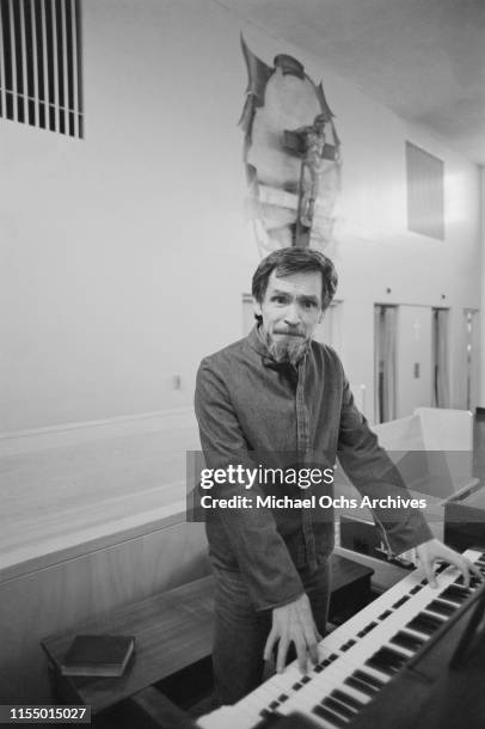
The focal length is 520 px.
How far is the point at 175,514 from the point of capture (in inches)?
67.8

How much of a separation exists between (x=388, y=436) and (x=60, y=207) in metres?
2.42

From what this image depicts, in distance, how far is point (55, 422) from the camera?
10.1 feet

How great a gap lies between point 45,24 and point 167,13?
2.86ft

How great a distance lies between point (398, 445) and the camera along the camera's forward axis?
11.3ft

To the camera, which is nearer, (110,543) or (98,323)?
(110,543)

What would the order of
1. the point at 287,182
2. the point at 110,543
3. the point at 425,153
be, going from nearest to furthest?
1. the point at 110,543
2. the point at 287,182
3. the point at 425,153

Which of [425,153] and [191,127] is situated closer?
[191,127]

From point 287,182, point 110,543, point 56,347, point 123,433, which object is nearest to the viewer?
point 110,543

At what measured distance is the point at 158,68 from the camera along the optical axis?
11.5 ft

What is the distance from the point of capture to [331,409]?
1.31 meters

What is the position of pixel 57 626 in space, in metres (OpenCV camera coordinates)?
(-0.54, 0.76, 1.53)

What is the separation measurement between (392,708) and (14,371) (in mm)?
2654

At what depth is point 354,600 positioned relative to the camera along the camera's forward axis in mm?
1951

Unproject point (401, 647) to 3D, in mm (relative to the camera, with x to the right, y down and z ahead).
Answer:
(307, 543, 1009)

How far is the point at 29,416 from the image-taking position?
297 centimetres

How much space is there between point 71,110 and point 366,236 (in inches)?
126

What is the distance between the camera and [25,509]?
5.44 ft

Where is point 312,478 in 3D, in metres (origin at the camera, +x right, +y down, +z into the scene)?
(0.16, 0.27, 1.24)

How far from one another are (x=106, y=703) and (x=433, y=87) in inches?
229

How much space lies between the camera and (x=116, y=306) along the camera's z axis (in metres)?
3.32

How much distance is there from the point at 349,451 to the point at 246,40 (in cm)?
385

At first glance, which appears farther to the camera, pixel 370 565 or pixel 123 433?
pixel 123 433
